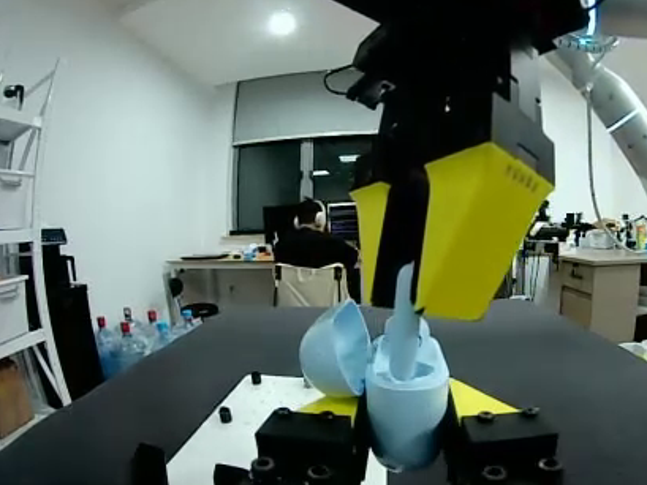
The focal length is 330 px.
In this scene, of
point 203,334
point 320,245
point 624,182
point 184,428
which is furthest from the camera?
point 624,182

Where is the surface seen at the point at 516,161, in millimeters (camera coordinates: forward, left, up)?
(56, -37, 17)

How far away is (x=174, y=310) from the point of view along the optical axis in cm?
251.0

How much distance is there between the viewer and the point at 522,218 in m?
0.062

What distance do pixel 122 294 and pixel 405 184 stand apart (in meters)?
2.476

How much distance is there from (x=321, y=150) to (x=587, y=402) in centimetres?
311.1

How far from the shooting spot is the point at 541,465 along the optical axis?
0.052m

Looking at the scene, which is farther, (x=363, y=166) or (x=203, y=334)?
(x=203, y=334)

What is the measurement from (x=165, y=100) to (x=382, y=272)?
304.3cm

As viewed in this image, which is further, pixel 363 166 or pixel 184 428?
pixel 184 428

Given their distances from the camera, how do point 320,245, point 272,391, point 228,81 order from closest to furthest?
point 272,391 → point 320,245 → point 228,81

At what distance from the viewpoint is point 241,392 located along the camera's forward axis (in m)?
0.312

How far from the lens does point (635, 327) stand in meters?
1.268

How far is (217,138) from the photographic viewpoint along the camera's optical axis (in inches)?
127.99

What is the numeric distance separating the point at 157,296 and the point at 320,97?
7.539ft

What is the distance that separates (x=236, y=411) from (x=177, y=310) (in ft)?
8.213

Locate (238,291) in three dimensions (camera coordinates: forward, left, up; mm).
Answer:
(2988, 799, -435)

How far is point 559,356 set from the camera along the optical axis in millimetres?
319

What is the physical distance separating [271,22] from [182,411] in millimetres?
2594

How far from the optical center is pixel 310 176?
3.152 m

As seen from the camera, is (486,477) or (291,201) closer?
(486,477)

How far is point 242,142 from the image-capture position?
324.7 centimetres

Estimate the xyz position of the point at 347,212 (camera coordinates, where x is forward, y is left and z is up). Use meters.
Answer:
(2.774, -0.195, 0.250)
